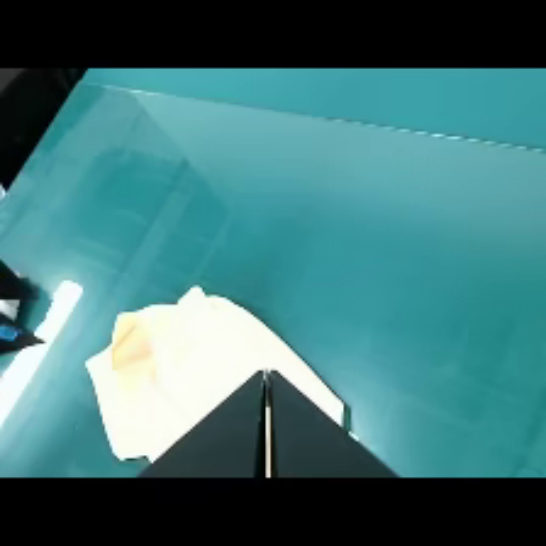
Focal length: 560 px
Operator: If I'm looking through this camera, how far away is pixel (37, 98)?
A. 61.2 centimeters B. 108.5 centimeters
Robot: B
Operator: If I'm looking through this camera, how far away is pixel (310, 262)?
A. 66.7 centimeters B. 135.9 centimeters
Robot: A
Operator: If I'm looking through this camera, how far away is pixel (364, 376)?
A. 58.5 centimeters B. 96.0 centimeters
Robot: A
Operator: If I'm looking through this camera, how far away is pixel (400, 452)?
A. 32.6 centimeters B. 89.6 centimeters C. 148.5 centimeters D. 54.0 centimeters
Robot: D
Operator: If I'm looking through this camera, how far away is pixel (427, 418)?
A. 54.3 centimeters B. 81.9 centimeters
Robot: A
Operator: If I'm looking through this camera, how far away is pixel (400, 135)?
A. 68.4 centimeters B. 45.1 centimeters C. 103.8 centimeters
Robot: A
